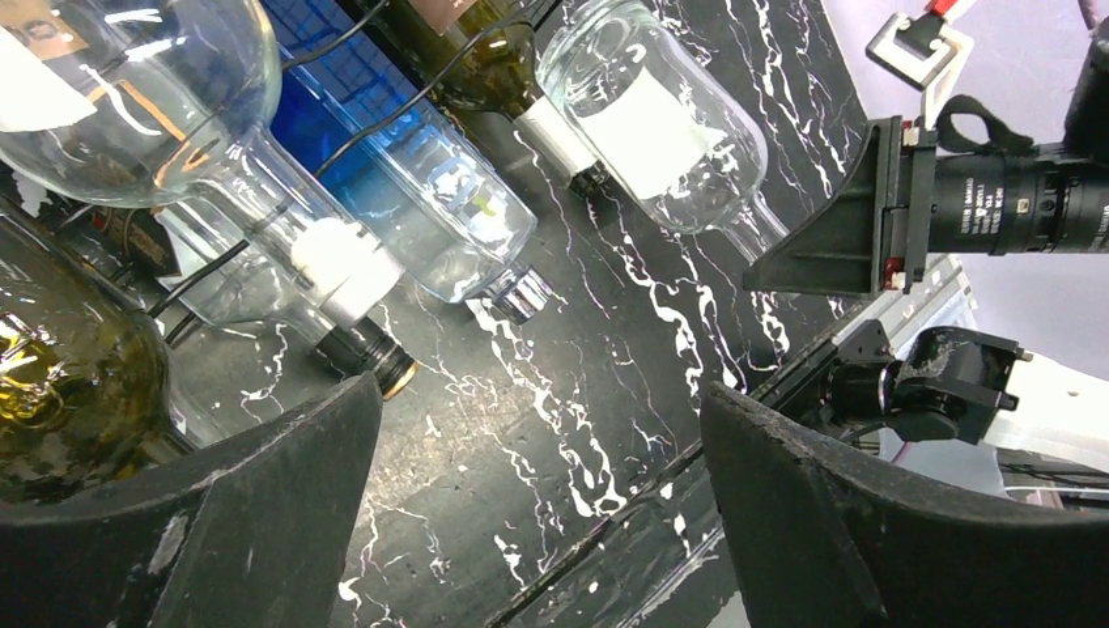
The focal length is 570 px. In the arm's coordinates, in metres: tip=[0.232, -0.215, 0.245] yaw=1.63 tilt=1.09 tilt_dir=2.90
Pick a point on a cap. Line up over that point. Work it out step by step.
Cap: pixel (360, 349)
Going straight down, the gripper lands at: (356, 391)
Offset right in the image: about -0.012 m
Offset up in the image: about 0.021 m
Image right, in the arm's axes = (cos(yaw), sin(yaw)) = (cos(1.63), sin(1.63)) = (-0.059, 0.998)
Image up, in the arm's axes = (-sin(yaw), cos(yaw)) = (-0.998, -0.059)
Move = offset right * image right + offset up * image up = -0.012 * (-0.059, 0.998) + 0.021 * (-0.998, -0.059) = (-0.020, -0.013) m
Goal = tip + move = (0.232, -0.215) + (-0.020, -0.013) = (0.212, -0.228) m
Length of the move = sqrt((-0.020)^2 + (-0.013)^2) = 0.024 m
Lined up before the move (within 0.02 m)? 0.024 >= 0.02, so no
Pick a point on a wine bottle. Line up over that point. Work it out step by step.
Wine bottle: pixel (86, 425)
Going straight down, the gripper lands at: (356, 391)
Offset right in the image: about -0.106 m
Offset up in the image: about -0.011 m
Image right, in the arm's axes = (cos(yaw), sin(yaw)) = (cos(1.63), sin(1.63)) = (-0.059, 0.998)
Image up, in the arm's axes = (-sin(yaw), cos(yaw)) = (-0.998, -0.059)
Move = offset right * image right + offset up * image up = -0.106 * (-0.059, 0.998) + (-0.011) * (-0.998, -0.059) = (0.017, -0.105) m
Goal = tip + move = (0.232, -0.215) + (0.017, -0.105) = (0.249, -0.320) m
Length of the move = sqrt(0.017^2 + (-0.105)^2) = 0.106 m
Lined up before the move (within 0.02 m)? 0.106 >= 0.02, so no
